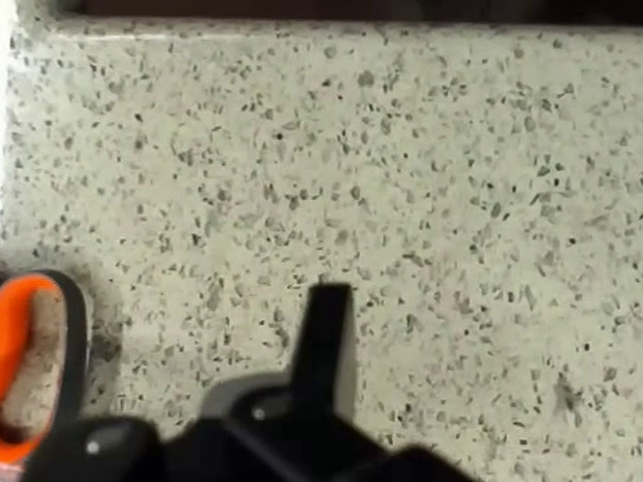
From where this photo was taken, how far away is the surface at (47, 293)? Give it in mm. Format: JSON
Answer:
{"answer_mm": 353}
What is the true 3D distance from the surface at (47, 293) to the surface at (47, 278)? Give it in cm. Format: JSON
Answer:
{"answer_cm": 1.8}
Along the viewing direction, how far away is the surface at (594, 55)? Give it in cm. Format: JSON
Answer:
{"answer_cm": 29.3}
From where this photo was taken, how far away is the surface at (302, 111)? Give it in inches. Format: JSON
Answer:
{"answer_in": 12.8}
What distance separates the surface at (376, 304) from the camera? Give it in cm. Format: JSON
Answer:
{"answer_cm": 31.6}
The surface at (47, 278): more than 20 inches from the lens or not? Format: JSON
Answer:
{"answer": false}
